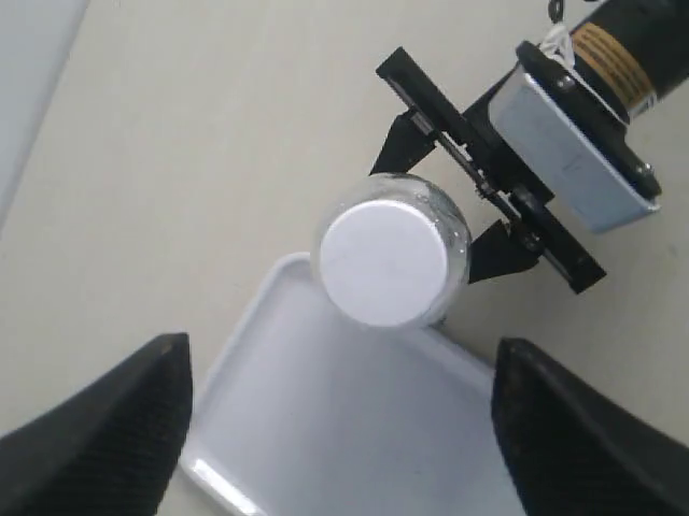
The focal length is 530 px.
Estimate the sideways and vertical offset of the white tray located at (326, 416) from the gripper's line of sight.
13mm to the left and 186mm down
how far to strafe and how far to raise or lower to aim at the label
114mm to the right and 66mm up
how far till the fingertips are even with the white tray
approx. 212mm
